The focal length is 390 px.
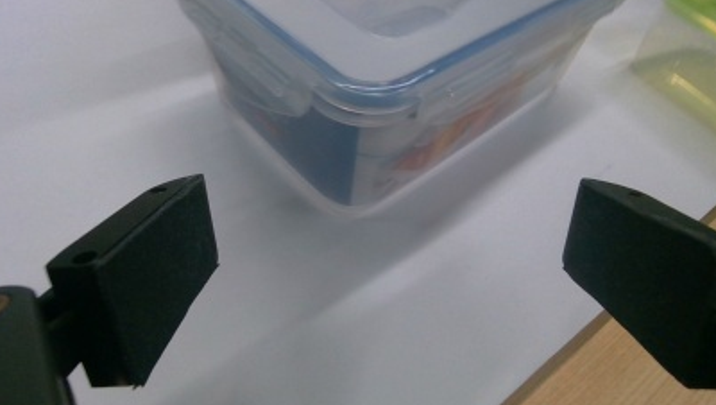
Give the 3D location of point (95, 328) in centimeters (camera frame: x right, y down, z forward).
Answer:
(-4.2, 2.0, 6.2)

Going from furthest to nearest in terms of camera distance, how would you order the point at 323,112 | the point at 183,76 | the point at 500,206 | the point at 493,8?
the point at 183,76 → the point at 500,206 → the point at 493,8 → the point at 323,112

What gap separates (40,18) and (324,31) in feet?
0.711

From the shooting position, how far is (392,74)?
11.2cm

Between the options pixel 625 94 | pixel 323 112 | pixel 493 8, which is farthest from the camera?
pixel 625 94

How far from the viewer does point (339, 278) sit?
148 mm

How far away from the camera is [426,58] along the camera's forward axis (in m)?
0.118

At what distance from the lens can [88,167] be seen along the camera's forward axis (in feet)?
0.556

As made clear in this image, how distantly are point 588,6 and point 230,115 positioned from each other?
170 mm

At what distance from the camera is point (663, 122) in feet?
0.754

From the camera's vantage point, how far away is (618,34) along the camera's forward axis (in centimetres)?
29.0

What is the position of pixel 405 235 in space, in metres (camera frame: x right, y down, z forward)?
(0.020, 0.014, 0.162)

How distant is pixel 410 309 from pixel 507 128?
122 millimetres

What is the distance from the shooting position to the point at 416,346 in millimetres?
134

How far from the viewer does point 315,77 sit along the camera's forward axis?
4.39 inches

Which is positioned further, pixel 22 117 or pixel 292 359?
pixel 22 117

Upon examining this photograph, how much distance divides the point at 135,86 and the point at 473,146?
0.586 feet

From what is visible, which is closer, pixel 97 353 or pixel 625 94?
pixel 97 353

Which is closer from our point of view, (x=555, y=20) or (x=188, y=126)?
(x=555, y=20)

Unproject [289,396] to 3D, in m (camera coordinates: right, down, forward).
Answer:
(-0.021, 0.061, 0.121)

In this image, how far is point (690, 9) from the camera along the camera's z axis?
0.217 meters

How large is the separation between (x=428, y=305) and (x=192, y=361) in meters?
0.083

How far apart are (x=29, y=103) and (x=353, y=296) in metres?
0.184
